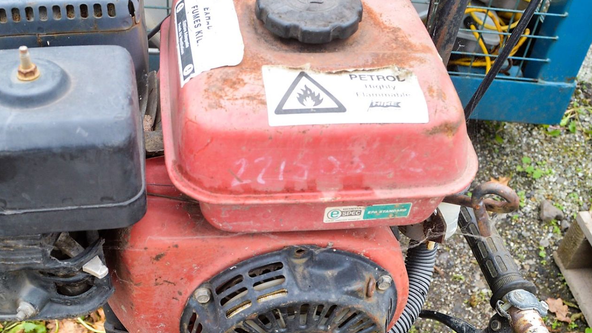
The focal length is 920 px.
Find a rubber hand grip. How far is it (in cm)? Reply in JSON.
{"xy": [493, 259], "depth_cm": 91.2}
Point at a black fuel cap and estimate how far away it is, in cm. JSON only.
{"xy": [309, 9], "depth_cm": 72.5}
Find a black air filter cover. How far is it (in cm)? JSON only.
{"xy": [36, 143], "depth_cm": 63.1}
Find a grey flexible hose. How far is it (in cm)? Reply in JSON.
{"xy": [415, 293], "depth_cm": 92.5}
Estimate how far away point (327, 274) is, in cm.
74.0
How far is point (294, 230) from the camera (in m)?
0.73
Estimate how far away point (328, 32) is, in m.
0.71
